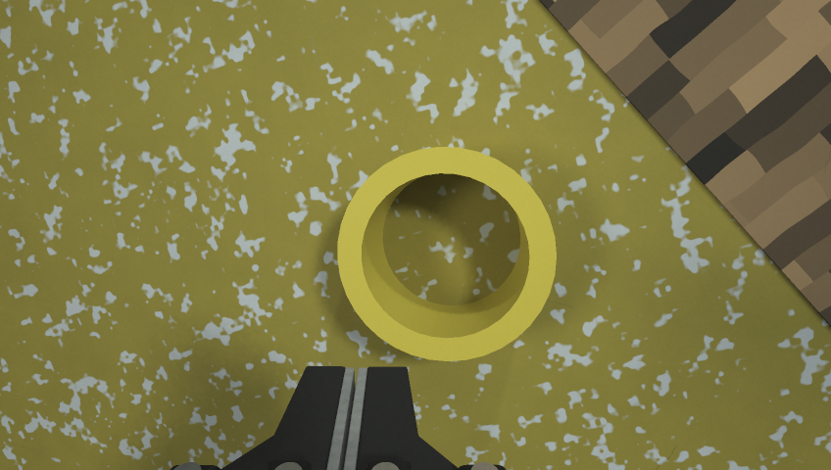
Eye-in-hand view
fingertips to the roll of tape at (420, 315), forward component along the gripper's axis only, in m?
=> roughly 0.125 m
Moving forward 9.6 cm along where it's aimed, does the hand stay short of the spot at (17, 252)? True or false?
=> true
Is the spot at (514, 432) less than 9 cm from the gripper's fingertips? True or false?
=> false
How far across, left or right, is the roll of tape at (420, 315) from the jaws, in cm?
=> 1.7 cm right
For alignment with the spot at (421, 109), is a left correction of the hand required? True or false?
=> false
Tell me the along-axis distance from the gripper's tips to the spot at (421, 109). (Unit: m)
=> roughly 0.175 m
